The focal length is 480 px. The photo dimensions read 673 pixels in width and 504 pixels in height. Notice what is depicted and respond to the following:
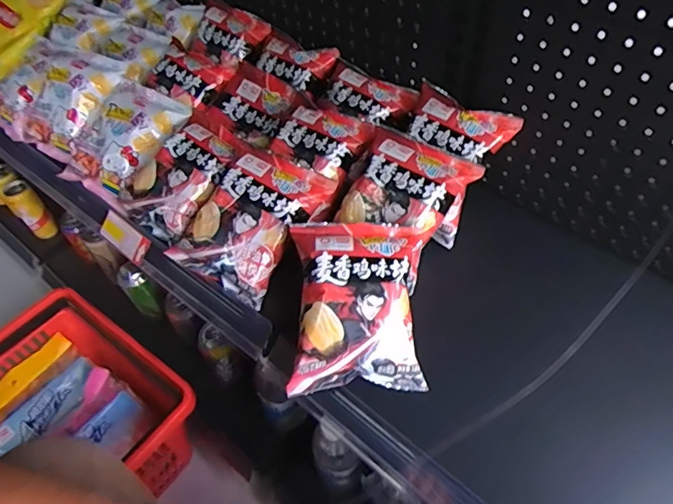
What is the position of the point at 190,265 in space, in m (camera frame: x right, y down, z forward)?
(-0.175, 0.016, 0.571)

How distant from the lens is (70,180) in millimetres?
693

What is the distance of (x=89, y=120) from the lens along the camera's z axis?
0.706m

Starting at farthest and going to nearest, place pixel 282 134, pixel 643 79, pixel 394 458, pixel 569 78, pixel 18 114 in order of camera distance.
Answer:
1. pixel 18 114
2. pixel 282 134
3. pixel 394 458
4. pixel 569 78
5. pixel 643 79

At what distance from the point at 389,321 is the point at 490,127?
0.888ft

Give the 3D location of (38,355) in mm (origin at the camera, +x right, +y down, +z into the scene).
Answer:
(-480, 167, 769)

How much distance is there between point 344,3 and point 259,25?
0.182m

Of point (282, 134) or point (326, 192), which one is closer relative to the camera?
point (326, 192)

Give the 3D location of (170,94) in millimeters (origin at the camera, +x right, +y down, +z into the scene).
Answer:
(-243, -231, 700)

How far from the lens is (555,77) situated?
497mm

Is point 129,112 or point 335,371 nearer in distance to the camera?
point 335,371

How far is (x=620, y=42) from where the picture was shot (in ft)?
1.429

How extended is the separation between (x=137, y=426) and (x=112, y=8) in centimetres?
73.2

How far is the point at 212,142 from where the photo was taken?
0.617 metres

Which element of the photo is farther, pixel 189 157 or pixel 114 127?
pixel 114 127

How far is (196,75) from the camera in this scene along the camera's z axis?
0.711 m

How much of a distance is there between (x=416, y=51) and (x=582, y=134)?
22.4cm

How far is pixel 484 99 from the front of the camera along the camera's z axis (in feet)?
1.883

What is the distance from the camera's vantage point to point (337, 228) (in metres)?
0.509

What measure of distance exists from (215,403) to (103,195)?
0.509 meters

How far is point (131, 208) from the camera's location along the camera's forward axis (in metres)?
0.634

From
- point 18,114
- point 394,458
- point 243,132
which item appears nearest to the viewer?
point 394,458

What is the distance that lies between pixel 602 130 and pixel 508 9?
159 mm
